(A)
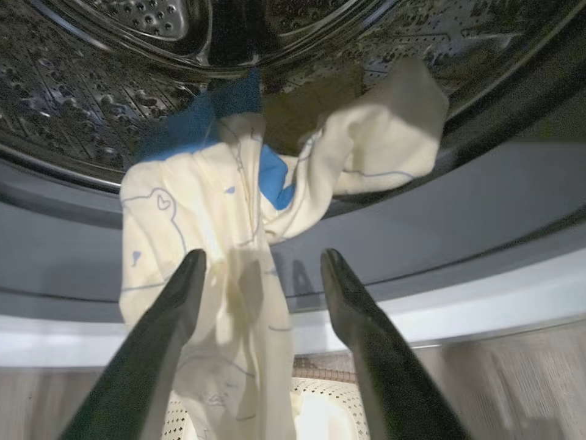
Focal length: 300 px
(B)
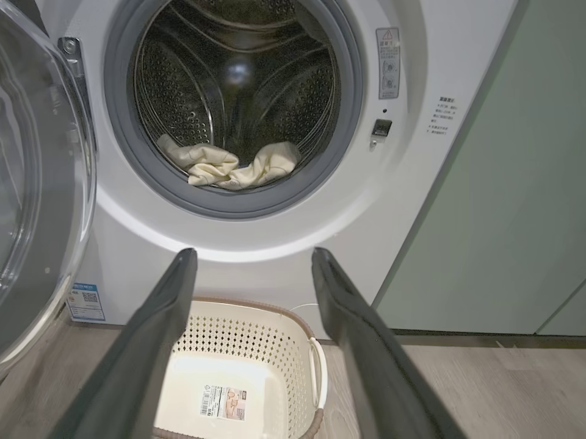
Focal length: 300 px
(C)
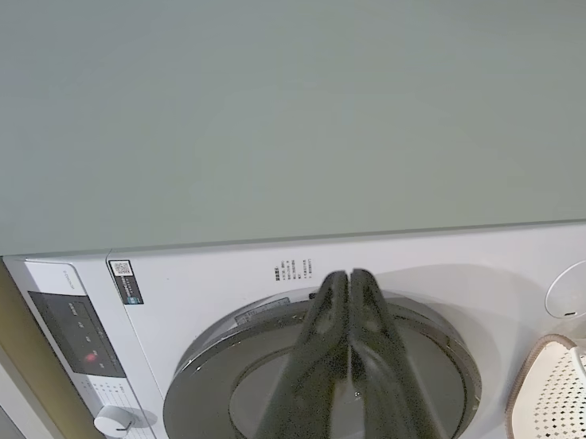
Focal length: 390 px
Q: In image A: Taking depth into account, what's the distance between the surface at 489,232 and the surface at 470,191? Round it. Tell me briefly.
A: Approximately 2 centimetres.
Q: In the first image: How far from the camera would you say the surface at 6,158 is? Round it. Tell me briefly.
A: Somewhere near 15 centimetres.
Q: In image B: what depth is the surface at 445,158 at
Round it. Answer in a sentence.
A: It's 43 centimetres away.
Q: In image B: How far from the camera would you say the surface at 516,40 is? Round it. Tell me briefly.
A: Looks like 35 centimetres.
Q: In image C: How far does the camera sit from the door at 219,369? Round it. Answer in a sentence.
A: I'd say 53 centimetres.
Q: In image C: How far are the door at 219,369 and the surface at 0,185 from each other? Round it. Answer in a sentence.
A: The distance is about 32 centimetres.
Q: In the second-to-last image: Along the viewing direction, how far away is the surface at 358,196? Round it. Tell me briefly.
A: 46 centimetres or so.
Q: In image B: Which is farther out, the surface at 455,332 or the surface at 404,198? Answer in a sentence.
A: The surface at 455,332 is farther.
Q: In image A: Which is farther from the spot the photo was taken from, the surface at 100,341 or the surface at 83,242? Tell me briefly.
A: the surface at 100,341
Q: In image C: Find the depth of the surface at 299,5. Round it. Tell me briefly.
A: 35 centimetres from the camera.
